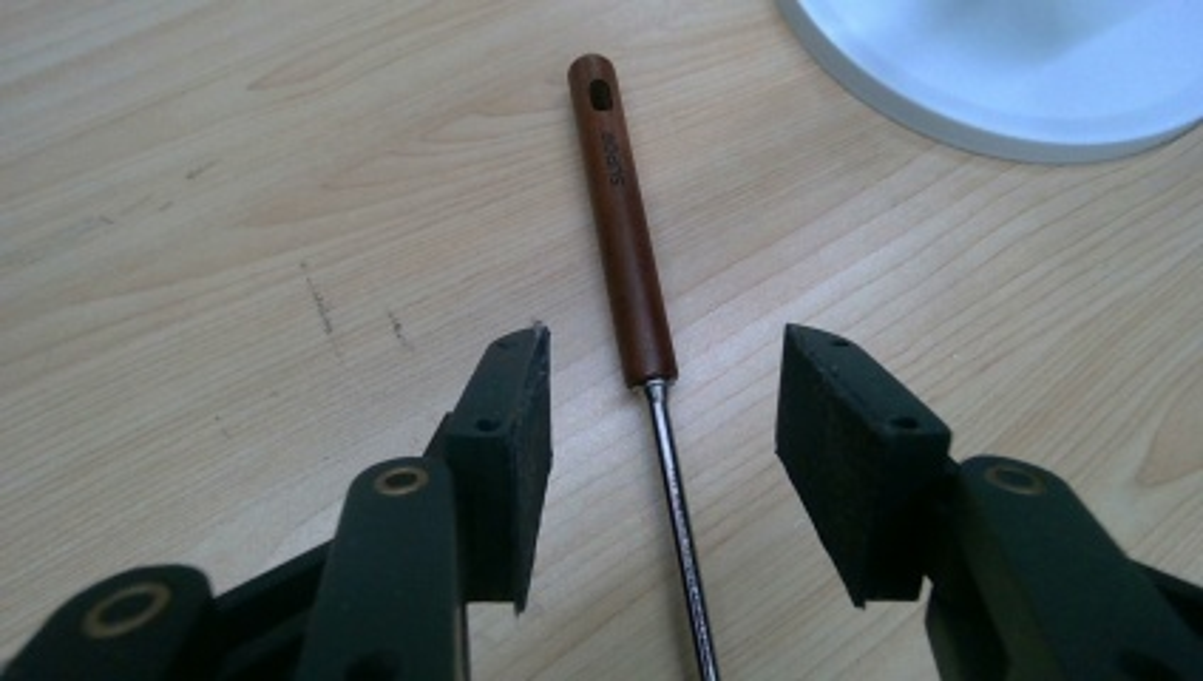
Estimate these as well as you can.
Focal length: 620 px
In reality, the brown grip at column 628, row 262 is 0.015 m wide.
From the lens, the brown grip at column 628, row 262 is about 0.201 m away.
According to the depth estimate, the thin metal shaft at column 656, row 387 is 0.190 m from the camera.
